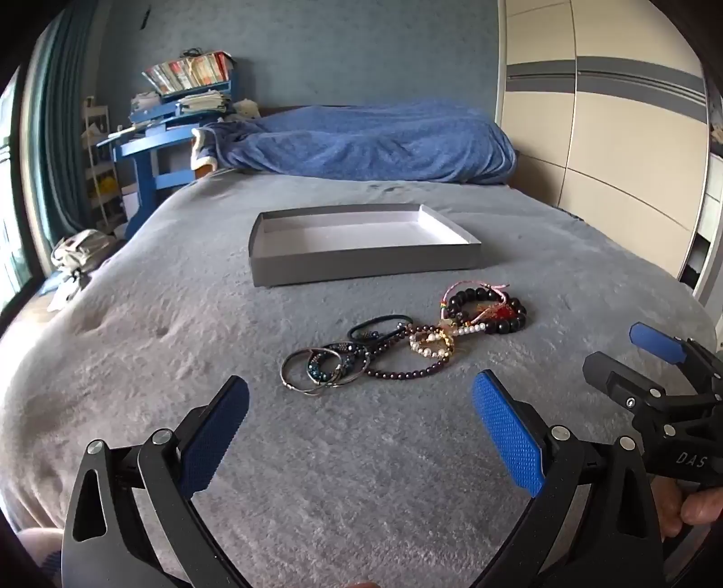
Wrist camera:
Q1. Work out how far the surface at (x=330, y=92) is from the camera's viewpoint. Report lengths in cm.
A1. 145 cm

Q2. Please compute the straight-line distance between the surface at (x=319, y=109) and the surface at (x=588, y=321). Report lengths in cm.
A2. 138 cm

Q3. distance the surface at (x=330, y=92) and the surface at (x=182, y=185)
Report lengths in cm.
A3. 118 cm

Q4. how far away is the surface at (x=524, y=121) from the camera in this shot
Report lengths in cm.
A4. 143 cm

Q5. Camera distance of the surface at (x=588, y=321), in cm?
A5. 26 cm

